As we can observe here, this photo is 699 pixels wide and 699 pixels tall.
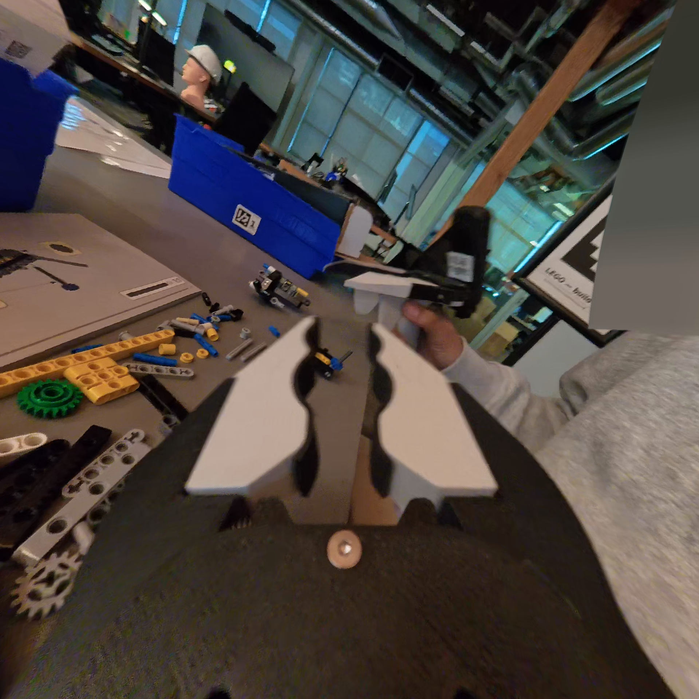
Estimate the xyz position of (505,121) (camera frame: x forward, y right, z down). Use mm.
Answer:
(3493, 1854, -2716)

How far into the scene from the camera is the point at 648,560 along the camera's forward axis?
6.43 inches

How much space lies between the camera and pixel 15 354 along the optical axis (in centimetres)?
14.6

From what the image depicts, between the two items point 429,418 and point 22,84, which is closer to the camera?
point 429,418

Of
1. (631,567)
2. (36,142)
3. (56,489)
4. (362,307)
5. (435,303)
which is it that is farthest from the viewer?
(362,307)

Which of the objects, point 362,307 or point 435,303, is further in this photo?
point 362,307

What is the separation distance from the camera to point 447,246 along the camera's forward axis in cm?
229.6

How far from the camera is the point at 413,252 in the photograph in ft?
8.174

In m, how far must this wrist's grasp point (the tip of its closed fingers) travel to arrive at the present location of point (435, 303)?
0.206

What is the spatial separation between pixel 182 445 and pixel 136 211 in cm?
39.5

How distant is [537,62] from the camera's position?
291.7 centimetres

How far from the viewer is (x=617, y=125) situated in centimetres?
263.0

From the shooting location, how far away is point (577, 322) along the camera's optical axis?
0.642m

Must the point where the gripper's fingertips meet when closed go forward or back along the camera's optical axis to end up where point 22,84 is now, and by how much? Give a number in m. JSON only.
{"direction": "forward", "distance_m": 0.032}

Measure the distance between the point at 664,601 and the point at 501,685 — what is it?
196mm

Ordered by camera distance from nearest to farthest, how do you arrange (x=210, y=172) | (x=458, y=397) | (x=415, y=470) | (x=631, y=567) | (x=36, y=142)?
(x=415, y=470), (x=458, y=397), (x=631, y=567), (x=36, y=142), (x=210, y=172)

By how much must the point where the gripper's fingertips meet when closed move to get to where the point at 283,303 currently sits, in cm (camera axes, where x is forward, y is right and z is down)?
(22.3, -8.5, -4.4)

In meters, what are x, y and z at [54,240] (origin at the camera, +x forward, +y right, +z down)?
(0.226, -0.227, -0.084)

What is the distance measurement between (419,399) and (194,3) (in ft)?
26.292

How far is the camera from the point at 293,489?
72mm

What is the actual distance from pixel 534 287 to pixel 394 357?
0.719m

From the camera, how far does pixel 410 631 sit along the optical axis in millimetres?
41

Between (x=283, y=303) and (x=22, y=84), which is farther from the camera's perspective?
(x=283, y=303)

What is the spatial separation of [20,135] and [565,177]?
5.662 meters

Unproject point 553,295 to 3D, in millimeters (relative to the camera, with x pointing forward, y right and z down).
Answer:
(662, 460, -122)

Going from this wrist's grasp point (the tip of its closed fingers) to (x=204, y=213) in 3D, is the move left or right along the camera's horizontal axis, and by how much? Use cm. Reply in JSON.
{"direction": "left", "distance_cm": 23.4}

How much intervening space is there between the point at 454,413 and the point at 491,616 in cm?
4.6
